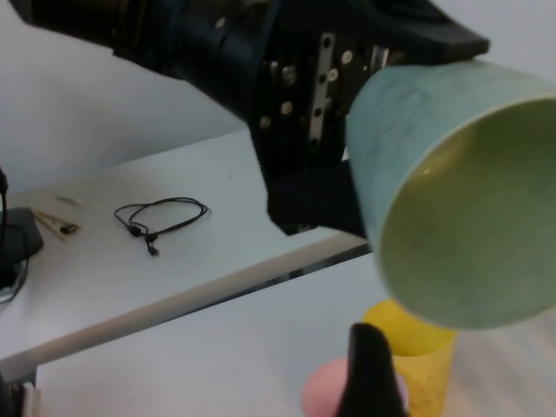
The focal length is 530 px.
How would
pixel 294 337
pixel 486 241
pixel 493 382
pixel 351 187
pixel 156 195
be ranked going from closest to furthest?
pixel 486 241 < pixel 351 187 < pixel 493 382 < pixel 294 337 < pixel 156 195

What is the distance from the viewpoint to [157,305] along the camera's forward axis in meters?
0.678

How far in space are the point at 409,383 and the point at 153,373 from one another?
0.273 meters

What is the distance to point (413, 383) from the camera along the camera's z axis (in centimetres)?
41.4

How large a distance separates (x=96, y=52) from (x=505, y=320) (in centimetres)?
107.2

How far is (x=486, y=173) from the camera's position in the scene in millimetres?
170

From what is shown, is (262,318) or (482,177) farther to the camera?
(262,318)

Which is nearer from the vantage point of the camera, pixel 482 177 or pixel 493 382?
pixel 482 177

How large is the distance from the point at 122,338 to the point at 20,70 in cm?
67.4

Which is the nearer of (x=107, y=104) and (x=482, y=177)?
(x=482, y=177)

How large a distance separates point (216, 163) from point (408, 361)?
0.720 meters

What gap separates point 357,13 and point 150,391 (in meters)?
0.458

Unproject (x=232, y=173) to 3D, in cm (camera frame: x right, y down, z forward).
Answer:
(-8.4, -8.9, 99.9)

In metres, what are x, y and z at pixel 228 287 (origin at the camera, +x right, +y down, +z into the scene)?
(-0.064, 0.092, 0.712)

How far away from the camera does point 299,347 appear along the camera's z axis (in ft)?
1.787

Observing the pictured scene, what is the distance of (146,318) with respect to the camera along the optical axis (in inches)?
26.73

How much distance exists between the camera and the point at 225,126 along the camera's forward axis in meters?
1.208

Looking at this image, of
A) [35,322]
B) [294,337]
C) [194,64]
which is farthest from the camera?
[35,322]

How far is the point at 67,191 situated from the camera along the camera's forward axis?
42.52 inches

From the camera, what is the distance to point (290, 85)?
22.8 centimetres

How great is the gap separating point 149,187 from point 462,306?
0.924m

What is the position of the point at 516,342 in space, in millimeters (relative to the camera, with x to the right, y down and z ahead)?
(222, 114, 492)

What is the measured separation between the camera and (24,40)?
3.342ft
